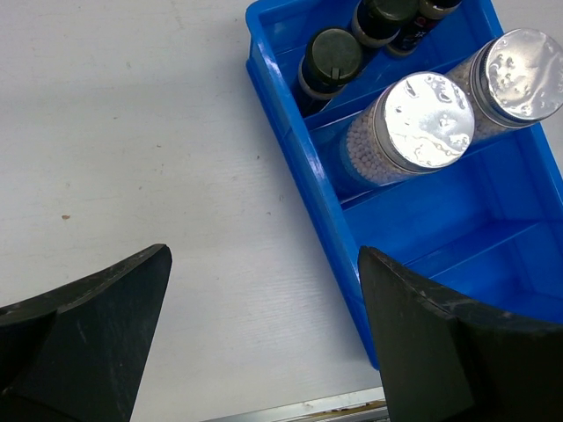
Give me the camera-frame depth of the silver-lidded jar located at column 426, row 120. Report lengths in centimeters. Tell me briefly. About 19.5 centimetres from the camera.
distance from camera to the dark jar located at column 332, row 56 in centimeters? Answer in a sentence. It's about 23.5 centimetres away.
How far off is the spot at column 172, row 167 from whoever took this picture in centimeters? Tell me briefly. Estimated at 32.7 centimetres.
